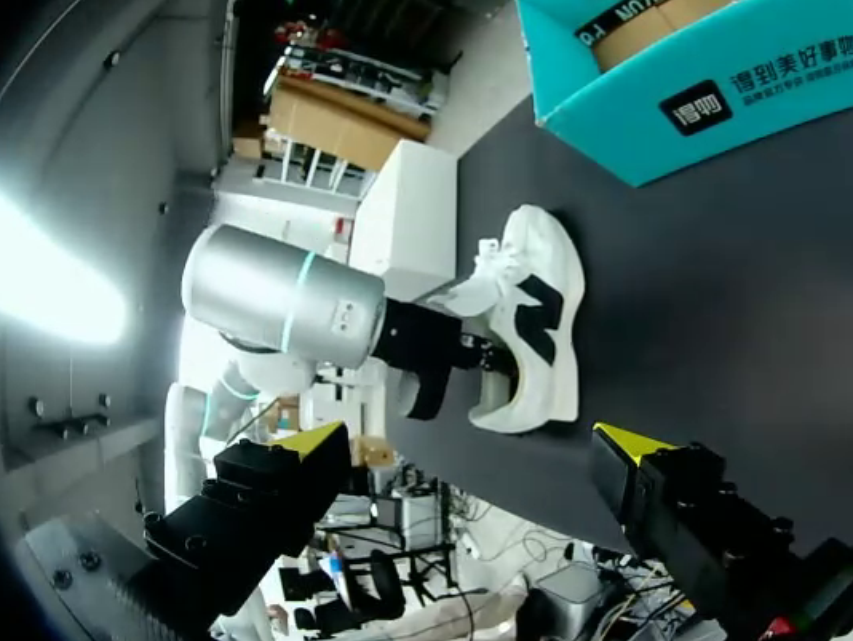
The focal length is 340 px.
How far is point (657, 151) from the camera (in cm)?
26.8
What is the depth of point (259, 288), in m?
0.241
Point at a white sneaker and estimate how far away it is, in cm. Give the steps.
Location: (527, 277)
Edges: (500, 247), (547, 421)
Size in pixels = sqrt((547 - 500)^2 + (421 - 247)^2) = 180 px
Real size ≈ 21.3 cm
Depth = focal length * real size / size in pixels = 340 * 21.3 / 180 = 40.2 cm
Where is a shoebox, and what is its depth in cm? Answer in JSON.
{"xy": [684, 69], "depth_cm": 16.5}
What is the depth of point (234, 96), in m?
3.193
